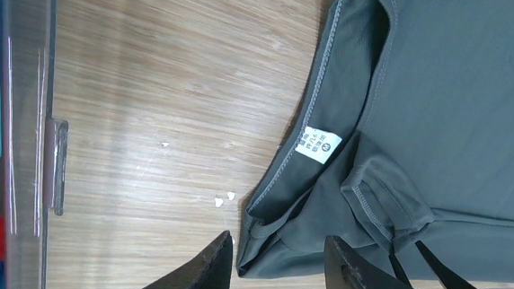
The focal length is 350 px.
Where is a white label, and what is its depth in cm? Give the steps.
Pixel: (318, 144)
Edges: (312, 157), (324, 131)
Apparent size = √((324 − 312)² + (157 − 131)²) = 29 px
Physical size ≈ 2.3 cm
Depth = focal length × physical size ÷ apparent size = 350 × 2.3 ÷ 29 = 27.8 cm
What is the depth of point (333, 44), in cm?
24.0
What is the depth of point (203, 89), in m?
0.223
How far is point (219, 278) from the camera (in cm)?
11.3
